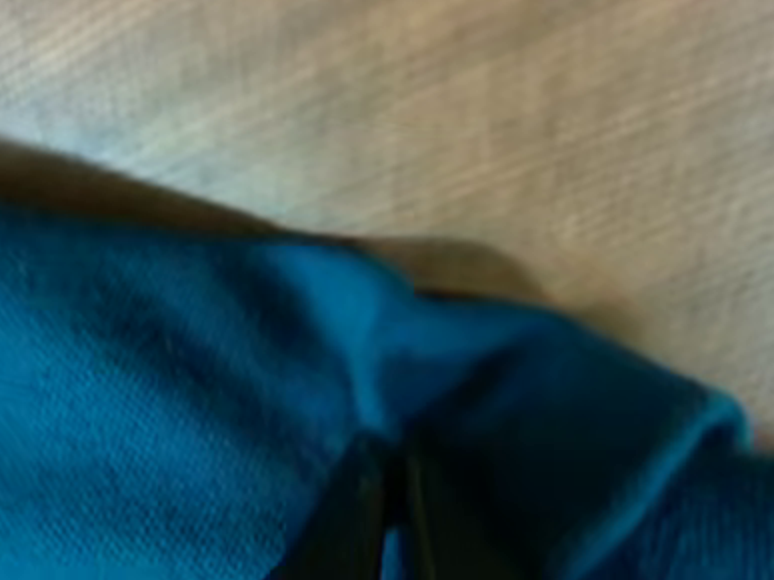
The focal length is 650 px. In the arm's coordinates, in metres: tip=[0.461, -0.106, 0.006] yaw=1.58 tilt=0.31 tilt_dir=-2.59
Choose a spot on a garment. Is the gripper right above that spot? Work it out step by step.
Garment: at (83, 395)
Where the gripper would land: (416, 429)
Gap right in the image ≈ -0.058 m
Gap up in the image ≈ 0.002 m
Image right, in the arm's axes = (cos(yaw), sin(yaw)) = (cos(1.58), sin(1.58)) = (-0.009, 1.000)
Image up, in the arm's axes = (-sin(yaw), cos(yaw)) = (-1.000, -0.009)
Move = gap right × image right + gap up × image up = -0.058 × (-0.009, 1.000) + 0.002 × (-1.000, -0.009) = (-0.001, -0.058) m
New position = tip + move = (0.461, -0.106) + (-0.001, -0.058) = (0.460, -0.164) m
Distance to move = √((-0.001)² + (-0.058)²) = 0.058 m
Lined up (within 0.02 m)? 0.058 ≥ 0.02, so no
